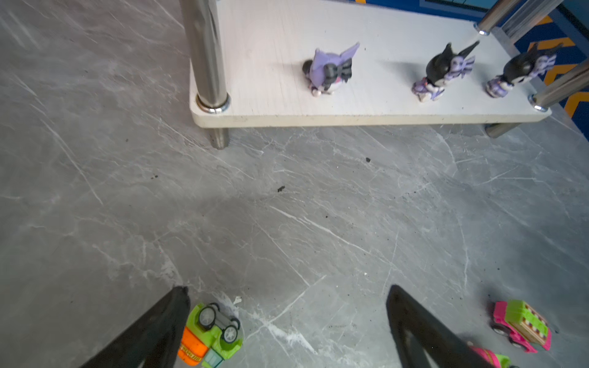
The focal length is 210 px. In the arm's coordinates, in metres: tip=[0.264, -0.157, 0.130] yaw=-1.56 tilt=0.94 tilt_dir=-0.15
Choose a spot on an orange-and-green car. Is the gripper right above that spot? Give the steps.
Orange-and-green car: pixel (211, 343)
Spot straight below the gripper: (258, 293)
Offset right in the image ≈ -0.036 m
Offset up in the image ≈ -0.031 m
Image right, in the arm's axes = (cos(yaw), sin(yaw)) = (cos(-1.56), sin(-1.56)) = (0.011, -1.000)
Image up, in the arm's axes = (-sin(yaw), cos(yaw)) = (1.000, 0.011)
Move = offset right × image right + offset up × image up = -0.036 × (0.011, -1.000) + (-0.031) × (1.000, 0.011) = (-0.031, 0.036) m
Goal = tip + move = (0.264, -0.157) + (-0.031, 0.036) = (0.233, -0.121) m
Distance to move = √((-0.031)² + 0.036²) = 0.048 m
Lined up (within 0.02 m)? 0.048 ≥ 0.02, so no
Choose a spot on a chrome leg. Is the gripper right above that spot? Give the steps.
Chrome leg: pixel (217, 133)
Spot straight below the gripper: (258, 293)
Offset right in the image ≈ -0.054 m
Offset up in the image ≈ 0.145 m
Image right, in the arm's axes = (cos(yaw), sin(yaw)) = (cos(-1.56), sin(-1.56)) = (0.011, -1.000)
Image up, in the arm's axes = (-sin(yaw), cos(yaw)) = (1.000, 0.011)
Move = offset right × image right + offset up × image up = -0.054 × (0.011, -1.000) + 0.145 × (1.000, 0.011) = (0.144, 0.056) m
Goal = tip + move = (0.264, -0.157) + (0.144, 0.056) = (0.408, -0.101) m
Distance to move = √(0.144² + 0.056²) = 0.155 m
Lined up (within 0.02 m)? 0.155 ≥ 0.02, so no
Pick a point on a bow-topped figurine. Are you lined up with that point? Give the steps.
Bow-topped figurine: pixel (530, 64)
Spot straight below the gripper: (258, 293)
Offset right in the image ≈ 0.297 m
Offset up in the image ≈ 0.224 m
Image right, in the arm's axes = (cos(yaw), sin(yaw)) = (cos(-1.56), sin(-1.56)) = (0.011, -1.000)
Image up, in the arm's axes = (-sin(yaw), cos(yaw)) = (1.000, 0.011)
Move = offset right × image right + offset up × image up = 0.297 × (0.011, -1.000) + 0.224 × (1.000, 0.011) = (0.227, -0.295) m
Goal = tip + move = (0.264, -0.157) + (0.227, -0.295) = (0.491, -0.452) m
Distance to move = √(0.227² + (-0.295)²) = 0.372 m
Lined up (within 0.02 m)? 0.372 ≥ 0.02, so no
